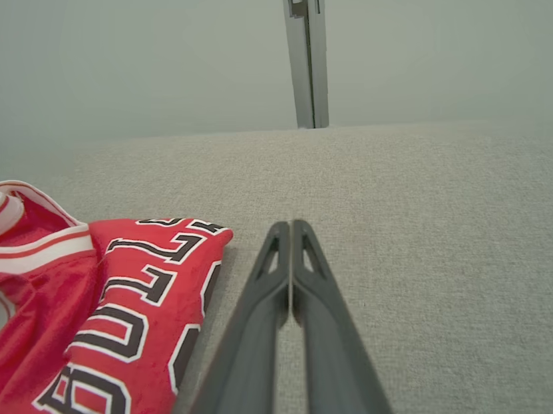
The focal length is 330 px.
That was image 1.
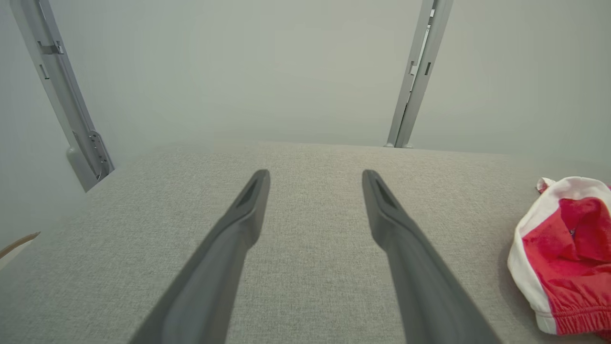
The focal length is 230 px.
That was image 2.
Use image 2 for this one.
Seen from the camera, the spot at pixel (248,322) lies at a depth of 0.18 metres.
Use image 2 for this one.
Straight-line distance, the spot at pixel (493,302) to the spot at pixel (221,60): 0.73 metres.
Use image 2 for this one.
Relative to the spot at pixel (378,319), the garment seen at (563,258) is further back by 0.03 metres.
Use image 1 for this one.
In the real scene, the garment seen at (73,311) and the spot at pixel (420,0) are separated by 0.68 metres, point to point.
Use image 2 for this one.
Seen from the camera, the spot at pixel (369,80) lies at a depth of 0.68 metres.
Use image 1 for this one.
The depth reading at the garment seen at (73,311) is 0.19 metres.
